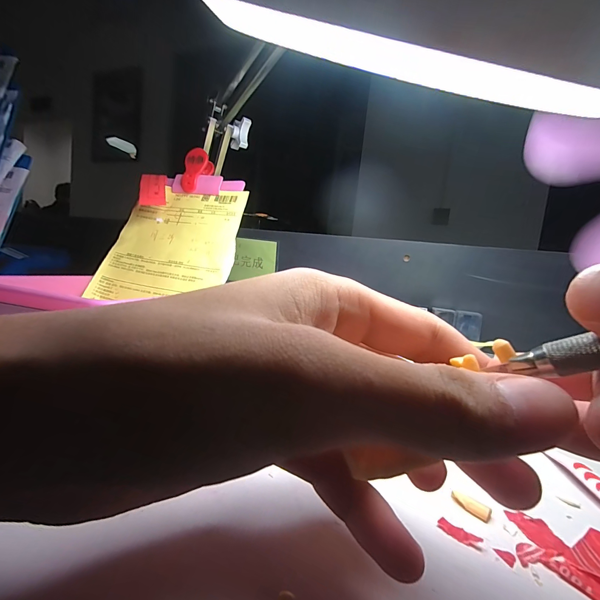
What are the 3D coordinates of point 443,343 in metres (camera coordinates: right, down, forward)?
(0.050, 0.015, 0.110)

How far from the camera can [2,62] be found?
353 millimetres

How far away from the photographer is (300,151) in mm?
517

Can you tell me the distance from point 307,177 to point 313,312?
0.49m

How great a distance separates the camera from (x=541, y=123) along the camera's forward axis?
0.32 metres

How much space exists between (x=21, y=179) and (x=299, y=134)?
376 mm

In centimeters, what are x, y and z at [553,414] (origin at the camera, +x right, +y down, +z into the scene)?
(5.7, 2.6, 7.1)

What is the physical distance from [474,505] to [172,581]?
127mm

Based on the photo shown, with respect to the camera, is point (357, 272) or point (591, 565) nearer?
point (591, 565)

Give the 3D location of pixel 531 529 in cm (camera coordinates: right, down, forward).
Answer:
(10.0, 9.9, 13.7)

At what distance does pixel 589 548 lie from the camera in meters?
0.13

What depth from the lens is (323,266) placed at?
1.817 ft

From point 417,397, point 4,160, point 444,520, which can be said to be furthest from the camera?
point 4,160

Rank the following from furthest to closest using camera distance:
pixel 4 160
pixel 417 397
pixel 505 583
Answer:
pixel 4 160 → pixel 505 583 → pixel 417 397

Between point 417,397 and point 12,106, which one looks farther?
point 12,106

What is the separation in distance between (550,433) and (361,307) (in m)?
0.06

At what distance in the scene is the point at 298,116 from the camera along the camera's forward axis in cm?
48.9

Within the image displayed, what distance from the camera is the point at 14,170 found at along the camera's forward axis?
37.7 cm

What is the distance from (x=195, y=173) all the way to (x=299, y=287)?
0.38 metres

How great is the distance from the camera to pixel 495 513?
145 mm

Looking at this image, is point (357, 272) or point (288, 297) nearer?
point (288, 297)

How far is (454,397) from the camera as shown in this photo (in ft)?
0.22

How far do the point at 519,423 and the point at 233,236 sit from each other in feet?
1.14
